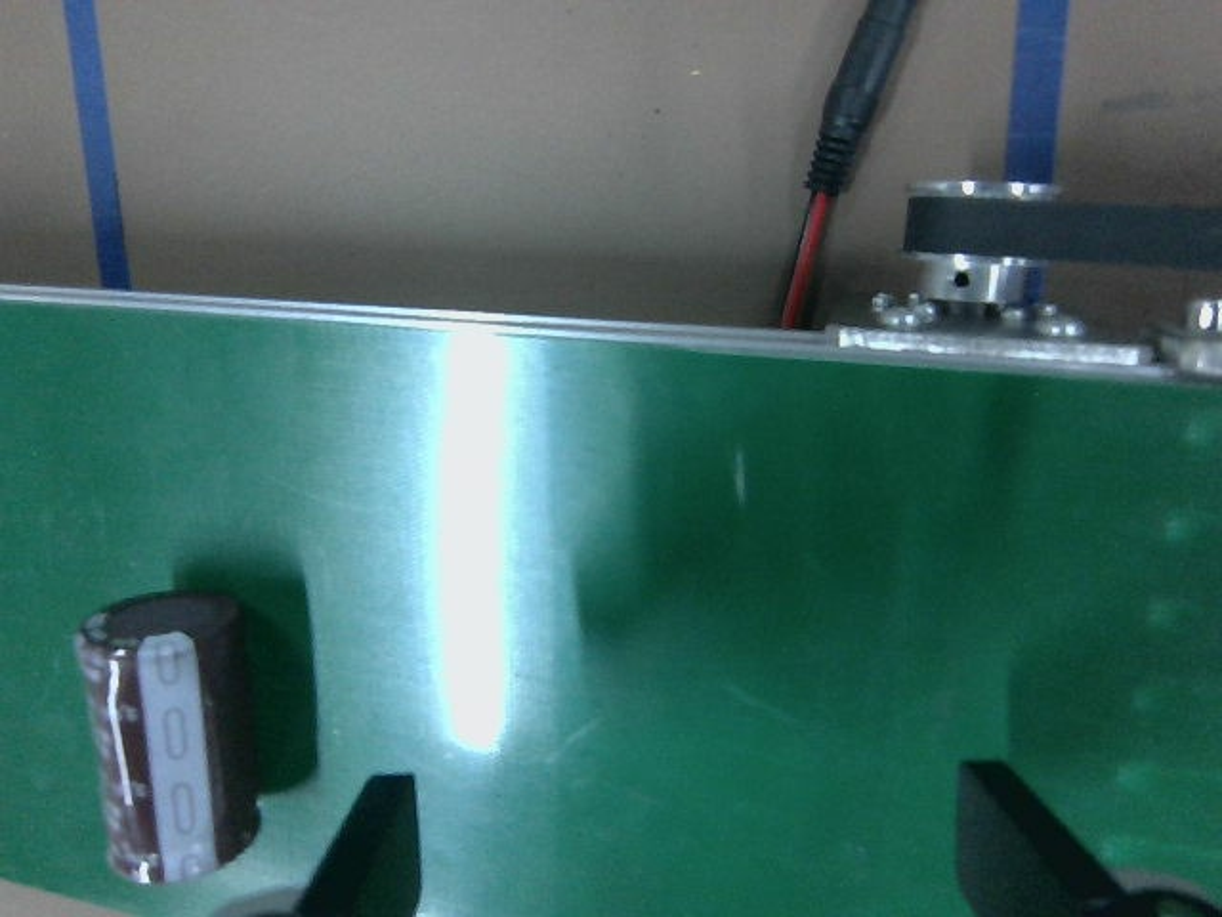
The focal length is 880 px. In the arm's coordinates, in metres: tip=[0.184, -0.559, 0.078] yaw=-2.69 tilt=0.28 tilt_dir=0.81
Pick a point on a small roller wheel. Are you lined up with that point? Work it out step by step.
Small roller wheel: pixel (982, 281)
Where the gripper would land: (695, 747)
Gap right in the image ≈ 0.050 m
Gap up in the image ≈ 0.089 m
Image right, in the arm's axes = (cos(yaw), sin(yaw)) = (cos(-2.69), sin(-2.69)) = (-0.900, -0.436)
Image up, in the arm's axes = (-sin(yaw), cos(yaw)) = (0.436, -0.900)
Move = gap right × image right + gap up × image up = 0.050 × (-0.900, -0.436) + 0.089 × (0.436, -0.900) = (-0.006, -0.102) m
Target = tip + move = (0.184, -0.559) + (-0.006, -0.102) = (0.178, -0.661) m
Length of the move = √((-0.006)² + (-0.102)²) = 0.102 m
Lined up (within 0.02 m)? 0.102 ≥ 0.02, so no
